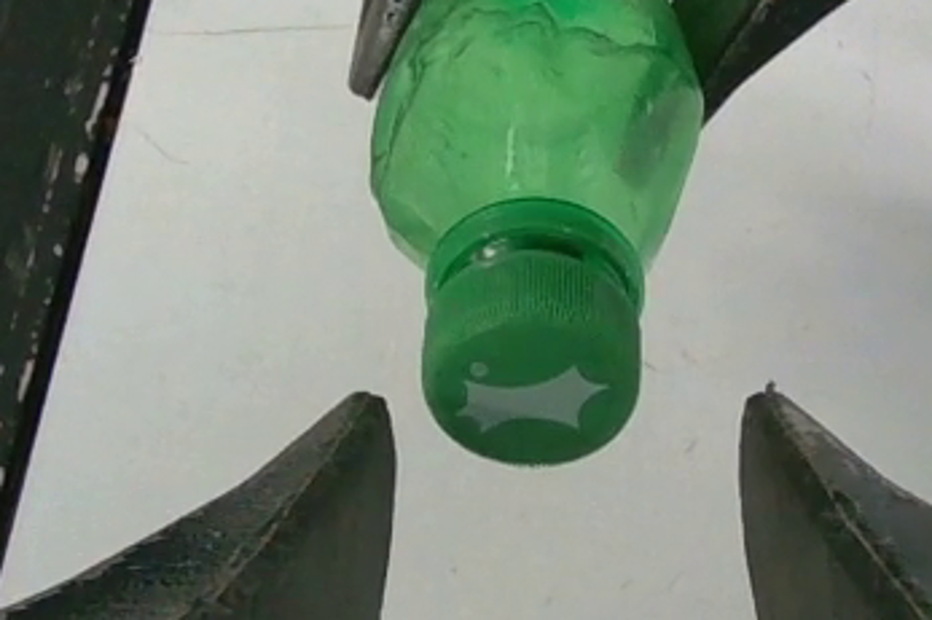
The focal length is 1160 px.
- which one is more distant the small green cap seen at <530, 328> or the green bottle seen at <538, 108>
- The green bottle is more distant.
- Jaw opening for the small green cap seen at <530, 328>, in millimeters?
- About 29 mm across.
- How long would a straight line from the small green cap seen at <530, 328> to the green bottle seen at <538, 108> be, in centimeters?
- Approximately 4.4 cm.
